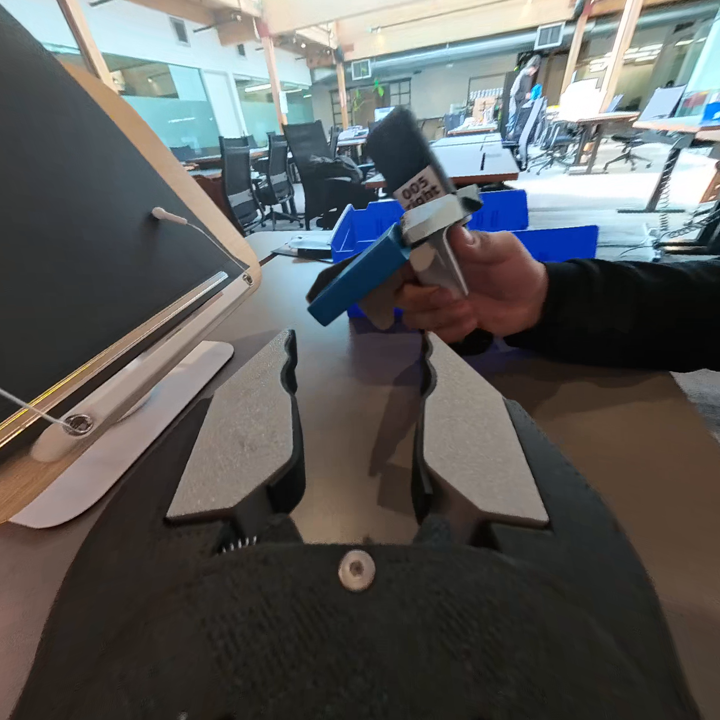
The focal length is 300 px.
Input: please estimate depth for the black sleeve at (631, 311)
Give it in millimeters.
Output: about 259 mm
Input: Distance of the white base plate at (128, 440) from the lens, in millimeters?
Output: about 264 mm
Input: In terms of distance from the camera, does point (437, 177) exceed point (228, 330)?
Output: no
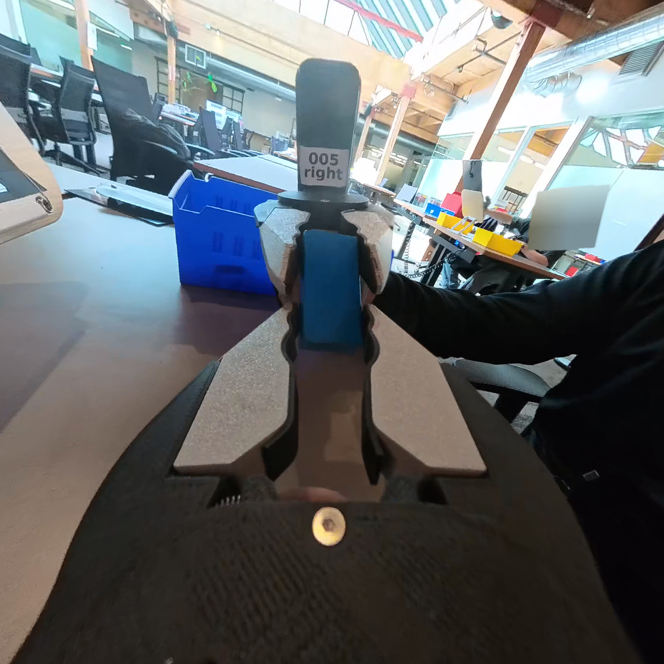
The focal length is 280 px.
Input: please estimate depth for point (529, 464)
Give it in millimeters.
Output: about 64 mm
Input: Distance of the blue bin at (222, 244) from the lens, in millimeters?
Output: about 325 mm
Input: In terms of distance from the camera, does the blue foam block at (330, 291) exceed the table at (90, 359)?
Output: no
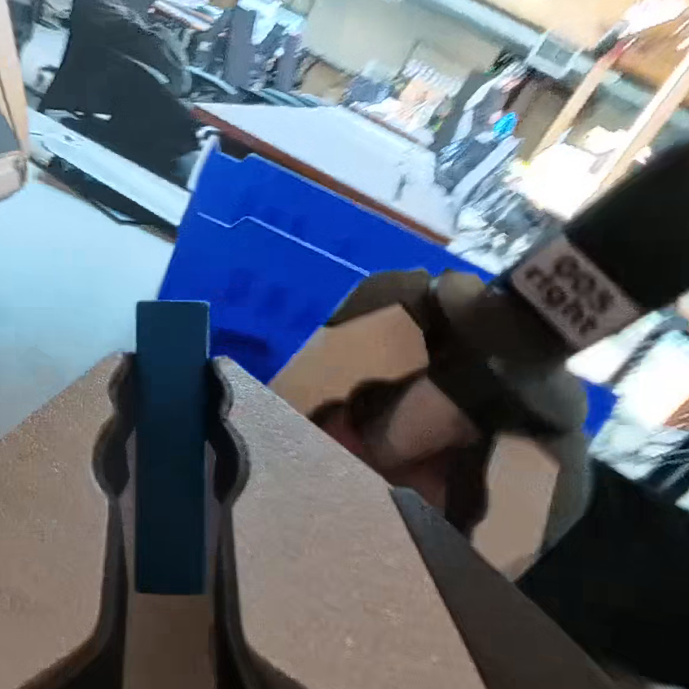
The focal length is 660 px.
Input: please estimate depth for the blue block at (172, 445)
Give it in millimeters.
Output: about 123 mm
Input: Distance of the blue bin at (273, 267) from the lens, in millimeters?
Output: about 379 mm
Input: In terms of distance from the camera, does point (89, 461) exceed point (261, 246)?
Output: no
